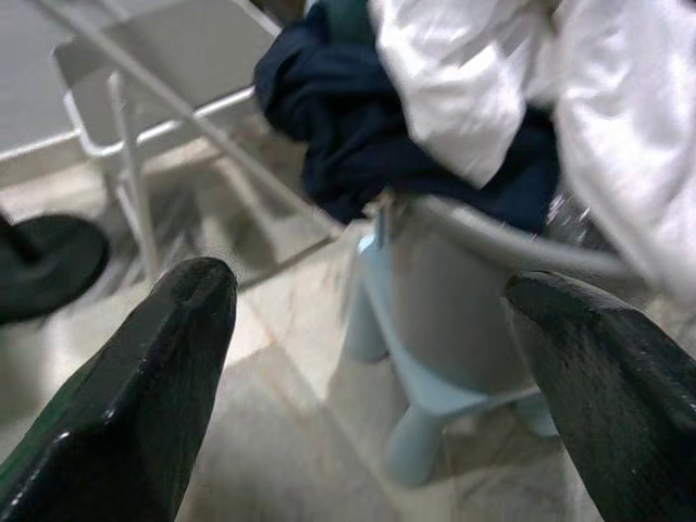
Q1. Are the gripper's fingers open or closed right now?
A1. Open, with a wide gap

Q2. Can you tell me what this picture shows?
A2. Two dark gripper fingers point toward a grey tub with dark and white fabric piled on it, resting on a pale blue stool on a tiled floor beside a metal-framed rack or stand.

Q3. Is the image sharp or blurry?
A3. Somewhat blurry and grainy

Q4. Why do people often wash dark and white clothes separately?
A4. Dye from dark clothes can run and stain the white ones.

Q5. Say the depth of the pale blue stool at pixel [435, 398]. I need it in centimetres. A rough figure will do. Use a full sentence.
A5. The depth of the pale blue stool at pixel [435, 398] is 57 cm.

